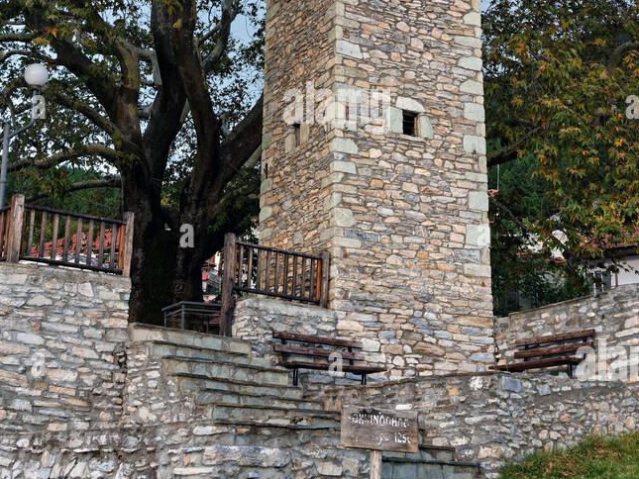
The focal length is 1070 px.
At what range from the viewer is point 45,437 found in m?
11.9

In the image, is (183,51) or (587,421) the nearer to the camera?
(587,421)

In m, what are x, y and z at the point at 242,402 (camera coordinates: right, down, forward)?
(-0.85, 1.79, 12.00)

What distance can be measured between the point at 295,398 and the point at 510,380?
2764mm

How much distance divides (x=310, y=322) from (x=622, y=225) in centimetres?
530

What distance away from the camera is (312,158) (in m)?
16.3

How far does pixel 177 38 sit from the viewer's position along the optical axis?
1766 cm

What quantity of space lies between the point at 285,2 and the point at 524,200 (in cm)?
550

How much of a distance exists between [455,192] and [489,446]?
4747 millimetres

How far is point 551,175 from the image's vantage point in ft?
57.7

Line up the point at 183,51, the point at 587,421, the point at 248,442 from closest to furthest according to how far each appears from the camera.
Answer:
the point at 248,442
the point at 587,421
the point at 183,51

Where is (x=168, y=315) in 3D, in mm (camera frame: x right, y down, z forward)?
(-2349, 1174, 16859)

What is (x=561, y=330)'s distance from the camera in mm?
16306

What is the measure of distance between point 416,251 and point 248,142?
4.95 meters

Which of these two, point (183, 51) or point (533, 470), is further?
point (183, 51)

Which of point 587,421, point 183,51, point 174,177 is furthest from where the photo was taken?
point 174,177

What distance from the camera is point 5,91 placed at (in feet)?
54.5

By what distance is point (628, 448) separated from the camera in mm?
13778

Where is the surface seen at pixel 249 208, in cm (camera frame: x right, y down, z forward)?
(-138, -62, 2101)

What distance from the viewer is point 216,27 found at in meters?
21.2

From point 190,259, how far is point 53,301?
7.12 m

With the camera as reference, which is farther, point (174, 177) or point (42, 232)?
point (174, 177)

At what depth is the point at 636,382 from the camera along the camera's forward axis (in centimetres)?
1491
